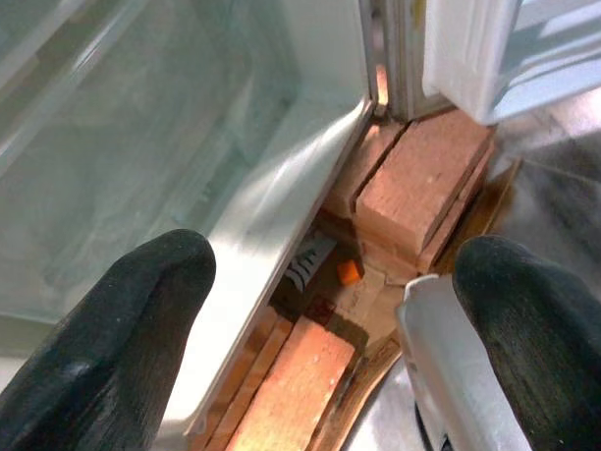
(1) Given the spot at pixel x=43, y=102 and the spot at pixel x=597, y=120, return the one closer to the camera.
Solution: spot at pixel x=43, y=102
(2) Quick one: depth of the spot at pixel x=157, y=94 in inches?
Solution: 13.3
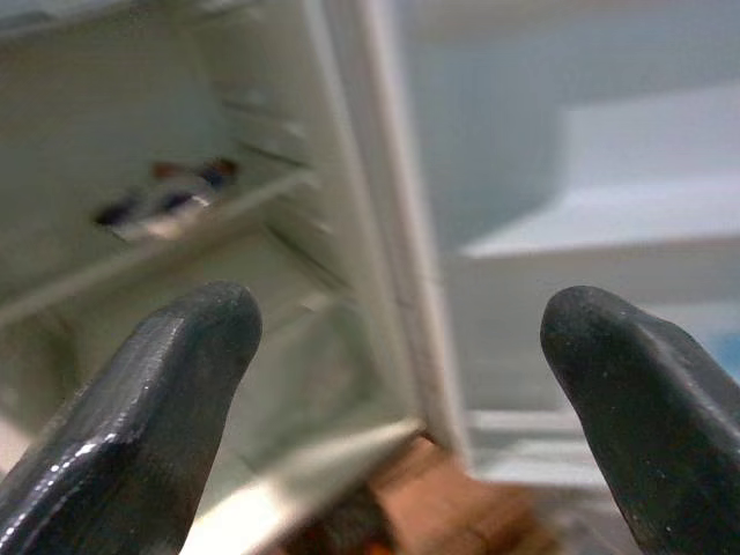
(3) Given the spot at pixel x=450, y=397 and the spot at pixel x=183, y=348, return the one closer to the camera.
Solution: spot at pixel x=183, y=348
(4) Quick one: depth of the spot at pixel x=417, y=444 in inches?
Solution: 28.9
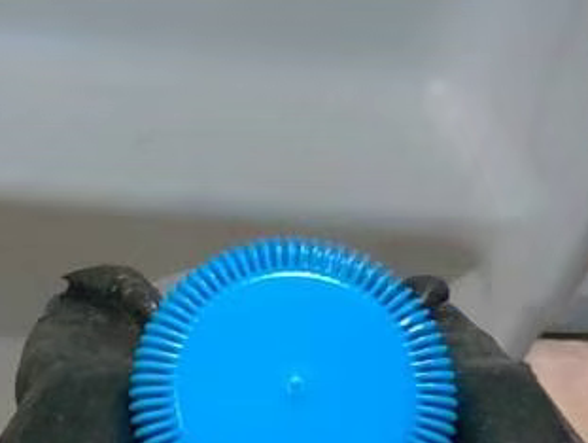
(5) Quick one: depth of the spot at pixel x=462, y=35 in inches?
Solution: 9.5
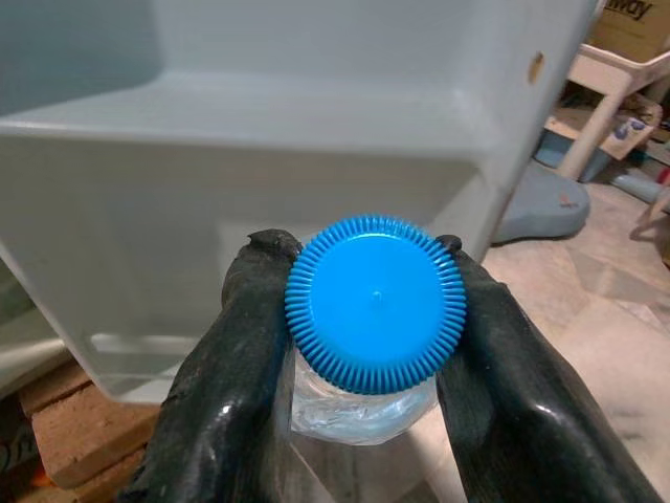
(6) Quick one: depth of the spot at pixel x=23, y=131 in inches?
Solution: 9.5
